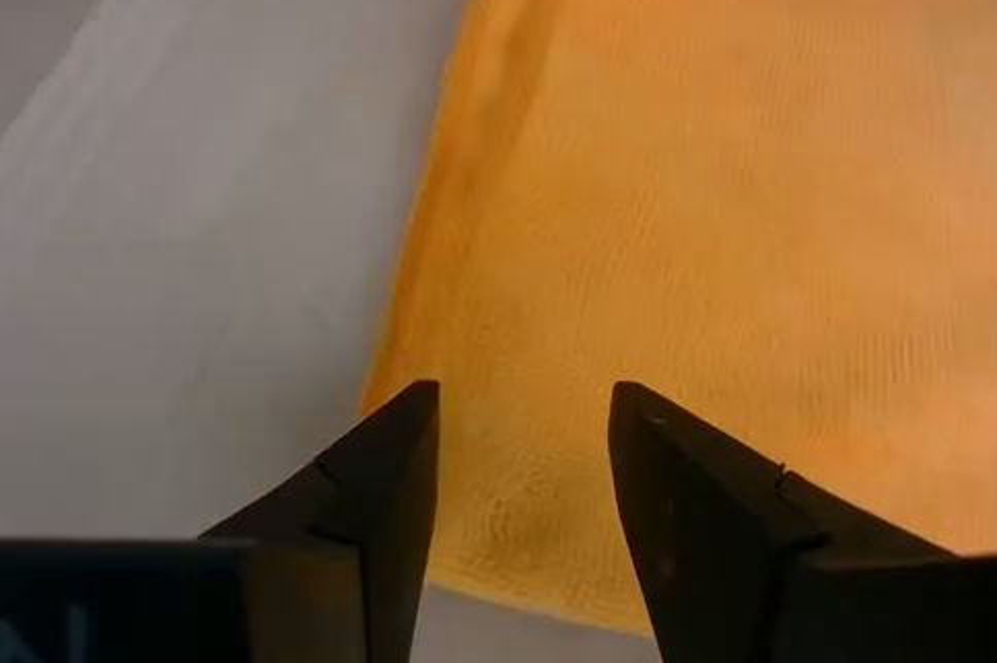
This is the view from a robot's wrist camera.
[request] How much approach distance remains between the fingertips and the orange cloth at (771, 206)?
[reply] Something like 4.6 cm.
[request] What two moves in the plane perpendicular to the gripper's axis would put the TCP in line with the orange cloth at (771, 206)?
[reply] It's 5.6 cm right and 2.5 cm up.
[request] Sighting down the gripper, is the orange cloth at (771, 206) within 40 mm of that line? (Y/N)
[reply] N.
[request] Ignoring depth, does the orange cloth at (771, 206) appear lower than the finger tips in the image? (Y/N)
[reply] N.
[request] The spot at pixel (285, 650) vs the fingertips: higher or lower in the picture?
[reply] In the picture, the spot at pixel (285, 650) appears lower than the fingertips.
